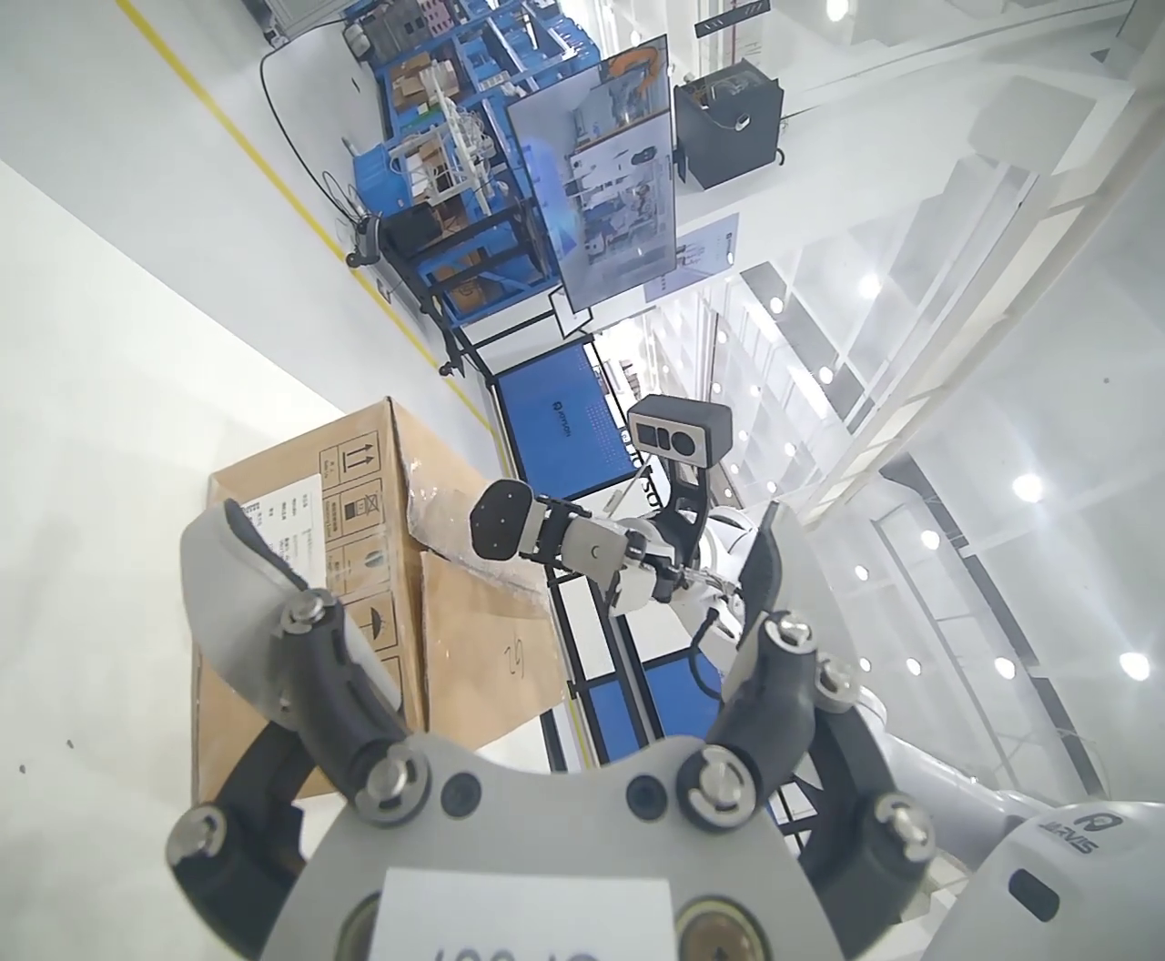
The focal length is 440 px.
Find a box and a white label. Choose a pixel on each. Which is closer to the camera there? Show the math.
Box: at (394, 585), depth ≈ 25.5 cm
White label: at (434, 915), depth ≈ 4.5 cm
Comparison: 4.5 < 25.5
Answer: white label
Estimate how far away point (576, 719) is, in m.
3.084
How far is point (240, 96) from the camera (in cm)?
170.3
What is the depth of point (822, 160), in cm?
312.8
